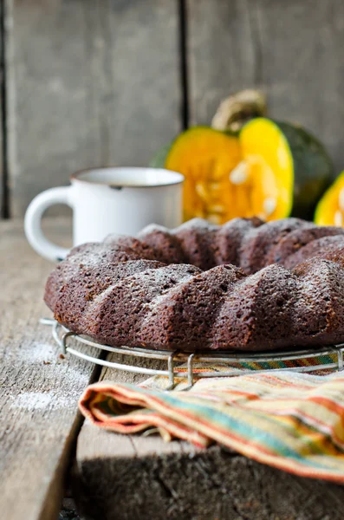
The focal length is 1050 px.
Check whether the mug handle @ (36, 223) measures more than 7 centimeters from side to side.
no
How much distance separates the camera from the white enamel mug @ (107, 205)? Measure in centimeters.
approx. 74.6 centimeters
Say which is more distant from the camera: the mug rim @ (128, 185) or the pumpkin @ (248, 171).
the pumpkin
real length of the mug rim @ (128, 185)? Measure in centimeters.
approx. 8.5 centimeters
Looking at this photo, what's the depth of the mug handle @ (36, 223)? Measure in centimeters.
approx. 76.6 centimeters
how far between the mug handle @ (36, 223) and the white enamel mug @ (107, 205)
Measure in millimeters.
approx. 58 millimeters
